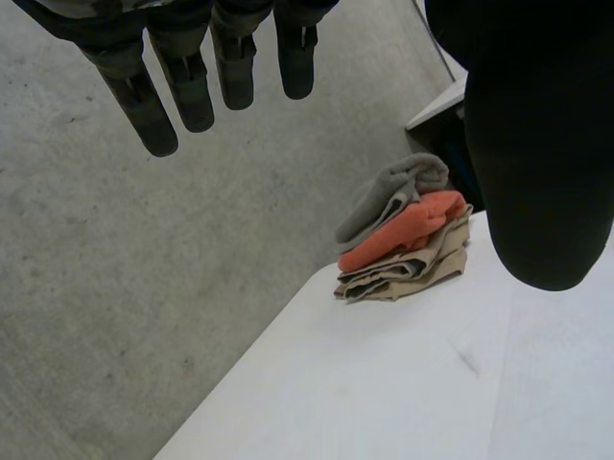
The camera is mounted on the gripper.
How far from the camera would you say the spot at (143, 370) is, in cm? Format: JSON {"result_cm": 65.1}
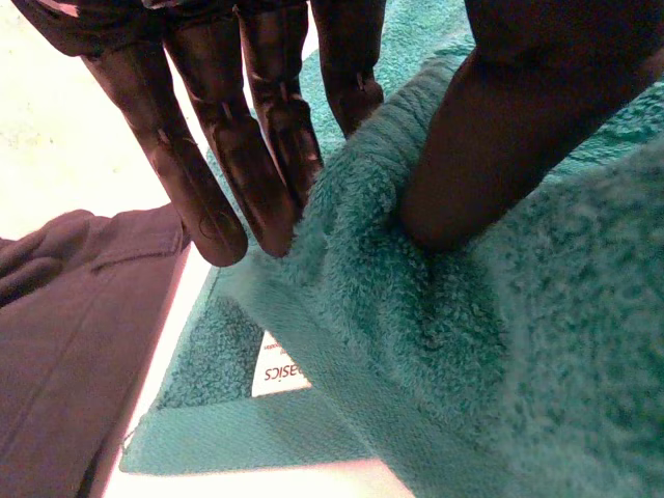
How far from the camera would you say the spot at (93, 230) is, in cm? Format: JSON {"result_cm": 24.5}
